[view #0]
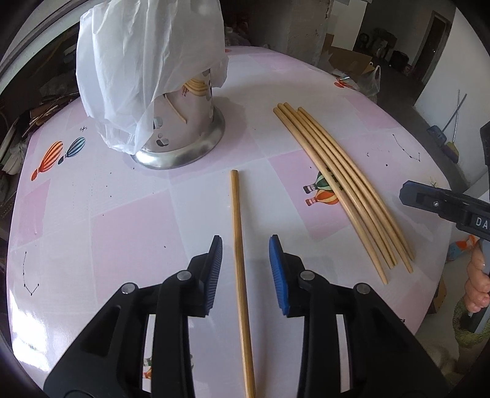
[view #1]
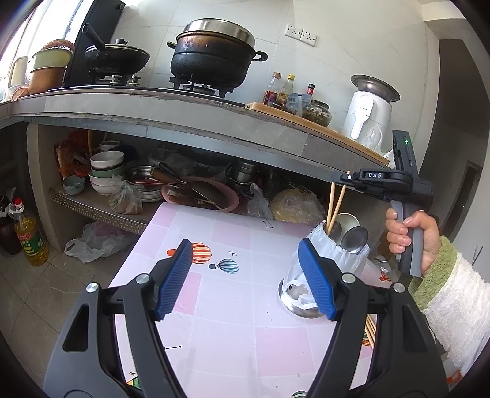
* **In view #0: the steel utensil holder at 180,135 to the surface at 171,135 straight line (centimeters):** 0.9
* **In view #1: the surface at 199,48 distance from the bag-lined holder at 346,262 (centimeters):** 62.7
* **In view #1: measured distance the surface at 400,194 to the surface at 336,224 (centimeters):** 13.0
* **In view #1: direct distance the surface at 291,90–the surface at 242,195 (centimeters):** 55.7
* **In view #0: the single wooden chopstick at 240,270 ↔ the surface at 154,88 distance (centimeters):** 14.0
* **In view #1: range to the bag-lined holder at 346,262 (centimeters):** 23.3
